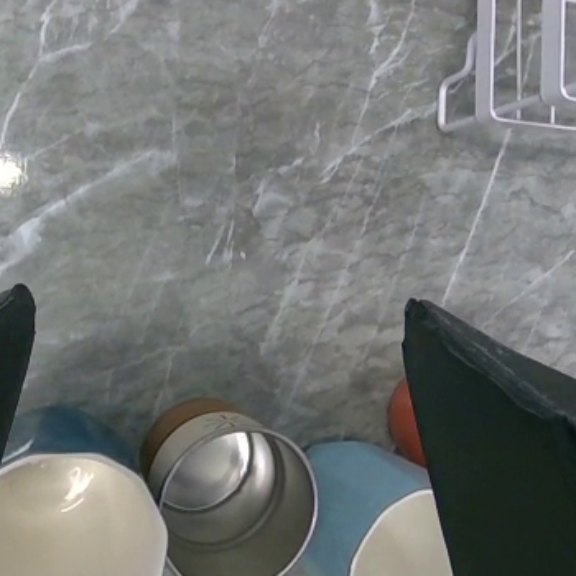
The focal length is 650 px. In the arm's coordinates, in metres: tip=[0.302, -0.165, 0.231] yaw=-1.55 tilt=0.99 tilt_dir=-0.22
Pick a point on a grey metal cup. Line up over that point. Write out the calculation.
Grey metal cup: at (232, 484)
Going straight down, the gripper lands at: (99, 288)
Offset right in the image ≈ 0.077 m
Offset up in the image ≈ -0.112 m
Image right, in the arm's axes = (cos(yaw), sin(yaw)) = (cos(-1.55), sin(-1.55)) = (0.021, -1.000)
Image up, in the arm's axes = (-sin(yaw), cos(yaw)) = (1.000, 0.021)
Move = offset right · image right + offset up · image up = 0.077 · (0.021, -1.000) + (-0.112) · (1.000, 0.021) = (-0.110, -0.079) m
New position = tip + move = (0.302, -0.165) + (-0.110, -0.079) = (0.192, -0.244) m
Length of the move = √((-0.110)² + (-0.079)²) = 0.135 m
Already lined up (within 0.02 m)? 0.135 ≥ 0.02, so no
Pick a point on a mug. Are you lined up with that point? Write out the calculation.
Mug: at (379, 562)
Going straight down, the gripper lands at: (99, 288)
Offset right in the image ≈ 0.115 m
Offset up in the image ≈ -0.121 m
Image right, in the arm's axes = (cos(yaw), sin(yaw)) = (cos(-1.55), sin(-1.55)) = (0.021, -1.000)
Image up, in the arm's axes = (-sin(yaw), cos(yaw)) = (1.000, 0.021)
Move = offset right · image right + offset up · image up = 0.115 · (0.021, -1.000) + (-0.121) · (1.000, 0.021) = (-0.119, -0.118) m
New position = tip + move = (0.302, -0.165) + (-0.119, -0.118) = (0.183, -0.283) m
Length of the move = √((-0.119)² + (-0.118)²) = 0.168 m
Lined up (within 0.02 m)? 0.168 ≥ 0.02, so no
